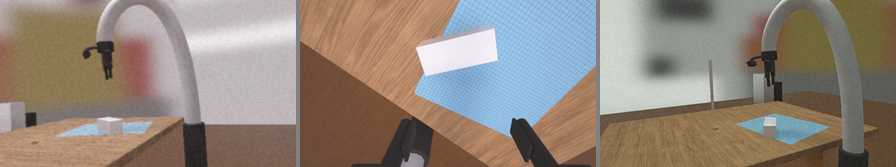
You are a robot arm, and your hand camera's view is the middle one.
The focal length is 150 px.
[request] how far ahead of the gripper tips is the block along its axis
Round it. Don't use digits.
[reply] Sixteen centimetres
